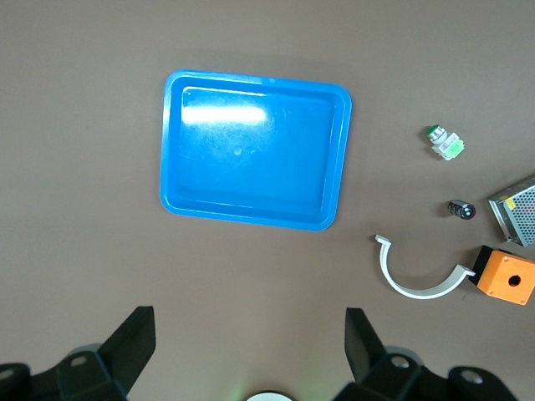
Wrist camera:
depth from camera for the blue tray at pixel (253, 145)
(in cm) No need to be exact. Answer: 61
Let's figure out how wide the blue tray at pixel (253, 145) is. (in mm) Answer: 328
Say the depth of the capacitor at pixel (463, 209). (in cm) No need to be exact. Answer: 56
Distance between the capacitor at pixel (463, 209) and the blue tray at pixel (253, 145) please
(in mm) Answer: 391
